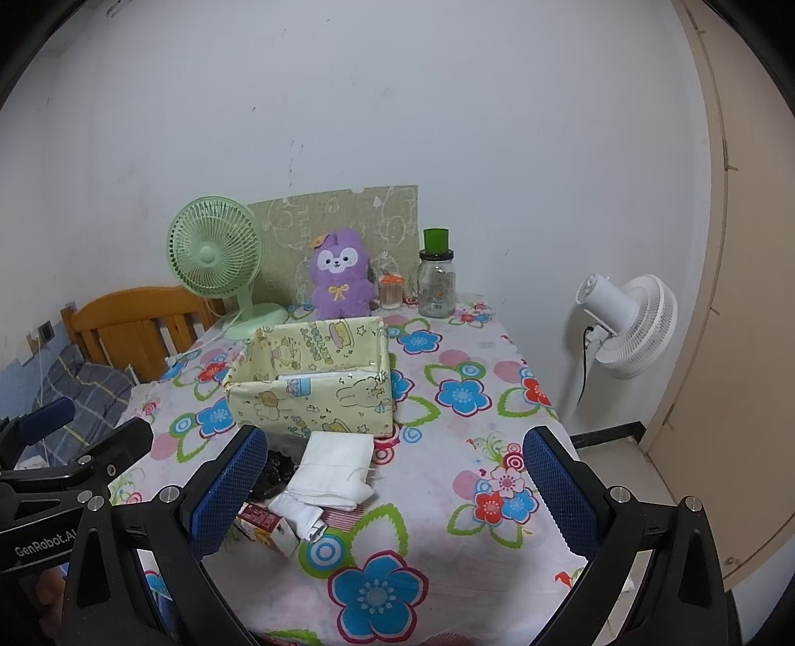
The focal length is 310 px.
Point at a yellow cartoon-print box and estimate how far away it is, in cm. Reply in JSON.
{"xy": [316, 375], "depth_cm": 32.5}
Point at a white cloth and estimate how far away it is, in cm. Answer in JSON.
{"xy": [329, 476], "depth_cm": 25.9}
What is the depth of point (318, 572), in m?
0.213
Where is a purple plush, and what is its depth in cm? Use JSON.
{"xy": [343, 292], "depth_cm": 63.8}
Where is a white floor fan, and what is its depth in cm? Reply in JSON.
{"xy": [636, 315], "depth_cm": 57.4}
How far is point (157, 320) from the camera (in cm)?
78.7
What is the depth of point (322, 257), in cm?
65.6
